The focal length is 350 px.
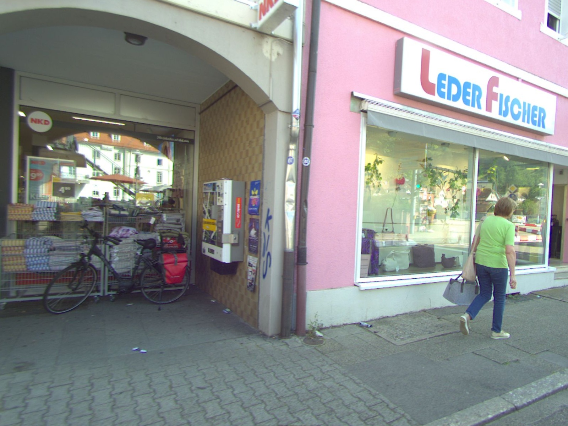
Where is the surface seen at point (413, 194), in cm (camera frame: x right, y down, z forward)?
(238, -34, 638)

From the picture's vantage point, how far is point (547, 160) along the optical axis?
679 cm

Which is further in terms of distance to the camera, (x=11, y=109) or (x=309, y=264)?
(x=11, y=109)

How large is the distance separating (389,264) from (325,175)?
2237mm

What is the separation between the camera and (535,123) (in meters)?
6.28

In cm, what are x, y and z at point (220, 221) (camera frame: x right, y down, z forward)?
(-80, 11, 444)

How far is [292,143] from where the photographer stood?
4015 mm

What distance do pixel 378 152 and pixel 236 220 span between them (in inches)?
119

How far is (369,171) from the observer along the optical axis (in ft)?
19.0

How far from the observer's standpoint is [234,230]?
14.7ft

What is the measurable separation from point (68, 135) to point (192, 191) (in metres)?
5.12

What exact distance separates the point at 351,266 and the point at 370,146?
7.87ft

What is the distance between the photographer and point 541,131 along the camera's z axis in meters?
6.58

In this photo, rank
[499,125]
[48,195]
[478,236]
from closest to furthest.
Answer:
[478,236], [48,195], [499,125]

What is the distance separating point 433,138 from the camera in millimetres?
5447

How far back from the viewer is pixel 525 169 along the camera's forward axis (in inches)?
351

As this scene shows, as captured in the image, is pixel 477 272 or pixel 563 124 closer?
pixel 477 272

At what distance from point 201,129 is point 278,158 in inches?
112

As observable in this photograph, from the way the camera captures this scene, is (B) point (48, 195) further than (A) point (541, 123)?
No

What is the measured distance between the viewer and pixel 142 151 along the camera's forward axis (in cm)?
956

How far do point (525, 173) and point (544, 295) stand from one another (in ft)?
13.4

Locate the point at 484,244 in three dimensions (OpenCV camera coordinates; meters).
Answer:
(2.32, 0.35, 3.98)

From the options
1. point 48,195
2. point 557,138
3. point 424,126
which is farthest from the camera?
point 557,138
